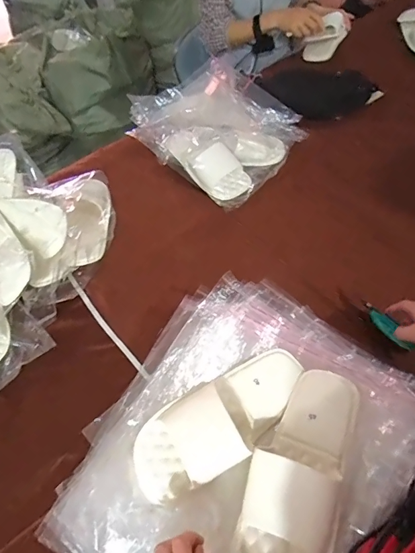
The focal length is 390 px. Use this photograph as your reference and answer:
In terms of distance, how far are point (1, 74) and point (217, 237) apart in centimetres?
145.5

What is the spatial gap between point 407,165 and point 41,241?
78.7 cm

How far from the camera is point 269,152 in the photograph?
882mm

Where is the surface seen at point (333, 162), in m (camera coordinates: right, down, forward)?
(0.294, -0.266, 0.919)

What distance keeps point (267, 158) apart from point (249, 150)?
52 mm

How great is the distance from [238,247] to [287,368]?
266 mm

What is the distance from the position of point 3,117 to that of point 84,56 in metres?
0.415

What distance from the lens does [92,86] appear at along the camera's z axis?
1.647 meters

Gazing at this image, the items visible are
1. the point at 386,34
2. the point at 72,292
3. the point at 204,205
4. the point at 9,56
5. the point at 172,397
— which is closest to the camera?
the point at 172,397

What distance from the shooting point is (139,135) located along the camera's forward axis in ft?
3.281

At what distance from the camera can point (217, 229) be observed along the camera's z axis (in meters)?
0.788

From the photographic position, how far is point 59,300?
27.59 inches

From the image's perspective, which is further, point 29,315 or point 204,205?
point 204,205

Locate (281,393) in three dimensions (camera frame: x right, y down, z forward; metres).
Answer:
(0.106, 0.169, 0.566)

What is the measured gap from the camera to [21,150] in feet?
2.409

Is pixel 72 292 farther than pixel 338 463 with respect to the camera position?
Yes

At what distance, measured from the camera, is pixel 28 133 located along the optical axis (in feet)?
5.569

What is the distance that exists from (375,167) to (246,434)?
2.228ft

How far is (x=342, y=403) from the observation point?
1.783 feet

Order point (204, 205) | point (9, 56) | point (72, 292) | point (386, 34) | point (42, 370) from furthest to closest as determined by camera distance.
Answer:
1. point (9, 56)
2. point (386, 34)
3. point (204, 205)
4. point (72, 292)
5. point (42, 370)

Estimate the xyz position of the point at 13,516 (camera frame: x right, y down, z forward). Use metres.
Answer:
(-0.266, 0.330, 0.541)

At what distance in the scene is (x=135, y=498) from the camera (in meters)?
0.488

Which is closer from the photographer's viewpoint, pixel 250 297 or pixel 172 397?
pixel 172 397
